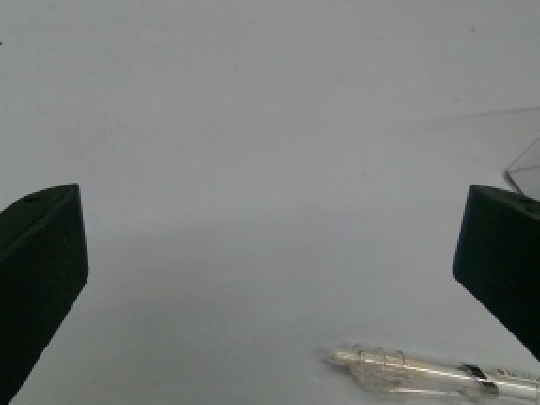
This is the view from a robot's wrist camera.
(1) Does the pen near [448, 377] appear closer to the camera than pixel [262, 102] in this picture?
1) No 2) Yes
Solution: 2) Yes
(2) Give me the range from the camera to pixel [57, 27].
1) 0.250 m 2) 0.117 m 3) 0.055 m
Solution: 1) 0.250 m
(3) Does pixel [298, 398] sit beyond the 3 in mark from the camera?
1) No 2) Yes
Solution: 2) Yes
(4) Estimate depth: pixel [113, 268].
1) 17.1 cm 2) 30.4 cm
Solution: 1) 17.1 cm
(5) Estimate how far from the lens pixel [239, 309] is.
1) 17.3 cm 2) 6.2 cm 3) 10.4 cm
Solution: 1) 17.3 cm
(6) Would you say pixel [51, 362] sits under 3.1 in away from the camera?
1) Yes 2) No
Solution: 2) No
